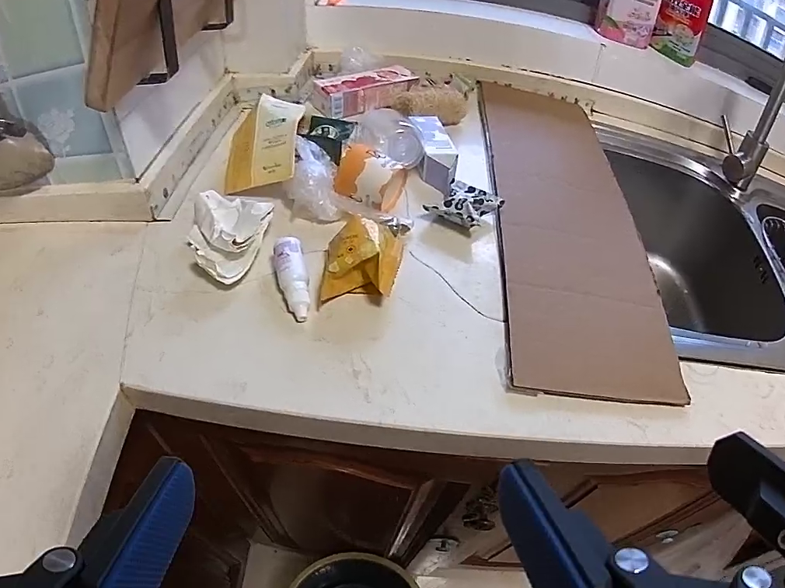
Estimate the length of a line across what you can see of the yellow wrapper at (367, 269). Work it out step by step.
True size ~ 5.7 cm
Opposite edges: (326, 258), (396, 278)
Size in pixels = sqrt((396 - 326)**2 + (278 - 258)**2) = 73 px
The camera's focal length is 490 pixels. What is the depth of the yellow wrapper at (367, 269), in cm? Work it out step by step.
Distance from the camera = focal length * true size / size in pixels = 490 * 5.7 / 73 = 38.3 cm
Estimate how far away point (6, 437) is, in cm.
31.6
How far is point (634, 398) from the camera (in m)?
0.333
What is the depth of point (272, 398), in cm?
34.0
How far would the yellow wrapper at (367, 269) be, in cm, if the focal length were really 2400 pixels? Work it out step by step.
Distance from the camera = focal length * true size / size in pixels = 2400 * 5.7 / 73 = 187.4 cm
